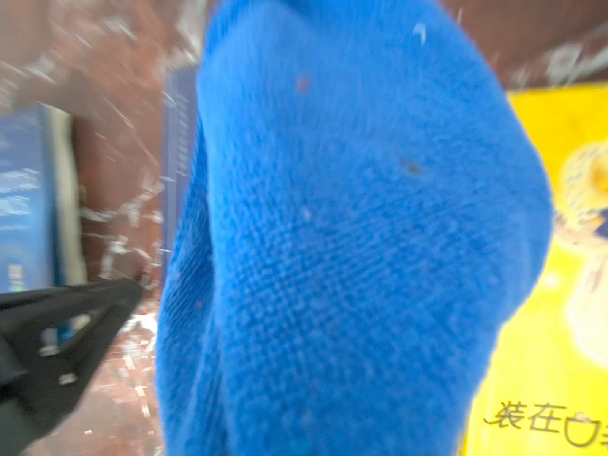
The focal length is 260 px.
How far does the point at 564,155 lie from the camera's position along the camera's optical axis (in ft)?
0.436

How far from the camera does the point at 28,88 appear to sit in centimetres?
20.7

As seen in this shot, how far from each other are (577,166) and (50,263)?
1.152ft

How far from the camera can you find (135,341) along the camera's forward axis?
0.207 meters

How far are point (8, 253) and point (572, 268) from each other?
0.403 meters

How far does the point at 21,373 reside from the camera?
4.59 inches

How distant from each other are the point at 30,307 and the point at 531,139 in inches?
10.98

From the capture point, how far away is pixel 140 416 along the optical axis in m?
0.212

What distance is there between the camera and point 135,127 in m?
0.191

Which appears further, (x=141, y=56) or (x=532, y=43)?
(x=141, y=56)

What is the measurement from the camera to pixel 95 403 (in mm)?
221

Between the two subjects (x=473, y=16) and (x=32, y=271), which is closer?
(x=473, y=16)

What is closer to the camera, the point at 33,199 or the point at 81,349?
the point at 81,349

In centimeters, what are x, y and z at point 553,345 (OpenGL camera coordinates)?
(12.3, -5.4, -13.8)

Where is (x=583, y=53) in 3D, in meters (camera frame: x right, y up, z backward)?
(0.141, 0.082, -0.143)

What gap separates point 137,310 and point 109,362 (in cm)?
5.9

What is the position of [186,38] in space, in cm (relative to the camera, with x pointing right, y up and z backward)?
(-8.5, 12.8, -17.8)

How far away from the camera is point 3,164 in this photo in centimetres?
20.1

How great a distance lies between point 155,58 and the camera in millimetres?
183

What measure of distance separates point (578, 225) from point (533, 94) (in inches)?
2.46

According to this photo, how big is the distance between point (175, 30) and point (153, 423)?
296mm
